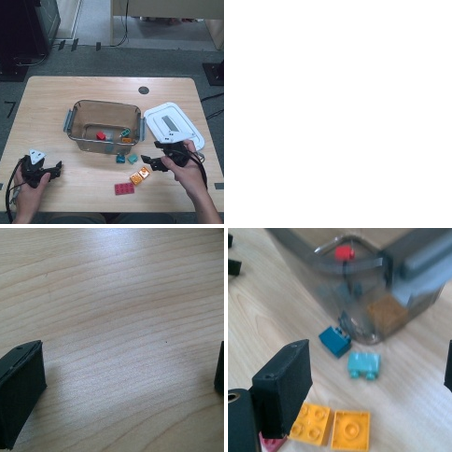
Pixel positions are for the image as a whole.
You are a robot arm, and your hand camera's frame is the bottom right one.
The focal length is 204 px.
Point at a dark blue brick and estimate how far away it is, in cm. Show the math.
Position in the image: (334, 340)
Edges: (325, 329), (346, 350)
Size in pixels = sqrt((346 - 325)**2 + (350 - 329)**2) = 30 px
True size ~ 3.4 cm
Depth = focal length * true size / size in pixels = 204 * 3.4 / 30 = 23.1 cm
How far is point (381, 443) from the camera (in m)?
0.18
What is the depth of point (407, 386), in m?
0.20
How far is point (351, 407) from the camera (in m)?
0.20
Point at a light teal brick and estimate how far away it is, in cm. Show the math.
Position in the image: (364, 364)
Edges: (347, 365), (379, 367)
Size in pixels = sqrt((379 - 347)**2 + (367 - 365)**2) = 32 px
True size ~ 3.1 cm
Depth = focal length * true size / size in pixels = 204 * 3.1 / 32 = 19.8 cm
